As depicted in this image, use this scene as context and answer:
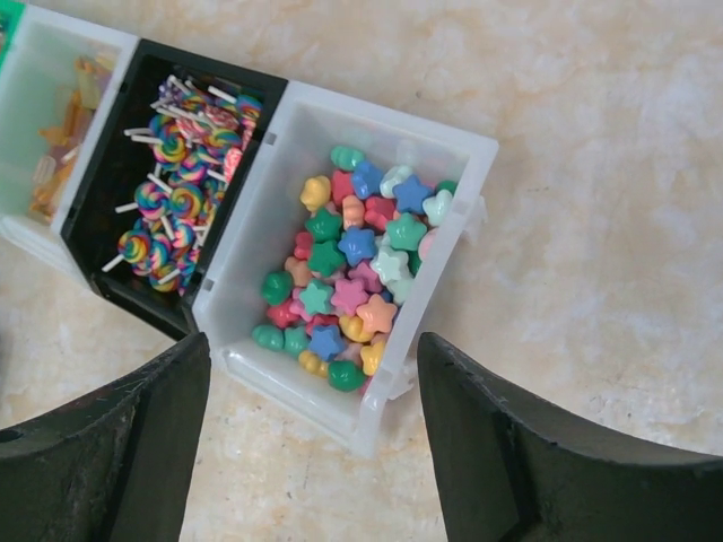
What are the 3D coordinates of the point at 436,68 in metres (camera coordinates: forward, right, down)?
(0.331, 0.050, -0.136)

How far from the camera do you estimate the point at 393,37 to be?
0.34 meters

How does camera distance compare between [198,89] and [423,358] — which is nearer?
[423,358]

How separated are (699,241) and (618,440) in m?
0.25

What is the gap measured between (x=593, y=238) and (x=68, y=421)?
283 mm

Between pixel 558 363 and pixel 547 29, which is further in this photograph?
pixel 547 29

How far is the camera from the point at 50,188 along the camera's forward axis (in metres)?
0.39

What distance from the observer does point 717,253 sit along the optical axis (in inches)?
10.70

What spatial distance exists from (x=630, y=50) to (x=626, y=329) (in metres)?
0.16

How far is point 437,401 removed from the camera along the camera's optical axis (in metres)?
0.12

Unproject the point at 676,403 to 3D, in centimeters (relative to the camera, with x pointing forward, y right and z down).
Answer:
(26.8, 16.6, 7.0)

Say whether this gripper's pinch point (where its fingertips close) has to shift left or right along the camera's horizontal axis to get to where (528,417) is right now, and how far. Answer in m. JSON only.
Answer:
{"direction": "right", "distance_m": 0.043}

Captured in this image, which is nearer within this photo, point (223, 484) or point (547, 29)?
point (547, 29)

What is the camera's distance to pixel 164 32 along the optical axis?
407mm

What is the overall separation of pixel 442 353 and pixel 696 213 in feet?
0.75

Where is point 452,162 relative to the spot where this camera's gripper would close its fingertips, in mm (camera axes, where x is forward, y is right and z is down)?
(109, 61, -78)

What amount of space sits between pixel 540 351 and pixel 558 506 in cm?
24.1

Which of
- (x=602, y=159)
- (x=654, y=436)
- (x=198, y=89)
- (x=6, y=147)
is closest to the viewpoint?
(x=654, y=436)

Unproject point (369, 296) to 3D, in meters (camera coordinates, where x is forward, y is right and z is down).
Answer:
(0.305, 0.005, 0.016)

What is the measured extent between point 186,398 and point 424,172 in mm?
206

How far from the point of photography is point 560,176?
30.0 cm

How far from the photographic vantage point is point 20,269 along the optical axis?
425 mm

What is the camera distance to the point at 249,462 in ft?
1.10

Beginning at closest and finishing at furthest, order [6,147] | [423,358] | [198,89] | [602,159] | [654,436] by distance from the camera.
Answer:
[423,358], [654,436], [602,159], [198,89], [6,147]

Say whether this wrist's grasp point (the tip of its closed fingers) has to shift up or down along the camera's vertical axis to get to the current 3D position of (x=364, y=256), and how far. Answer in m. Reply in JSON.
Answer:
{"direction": "up", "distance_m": 0.030}

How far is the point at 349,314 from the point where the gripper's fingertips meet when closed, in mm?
151

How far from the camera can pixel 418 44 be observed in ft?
1.10
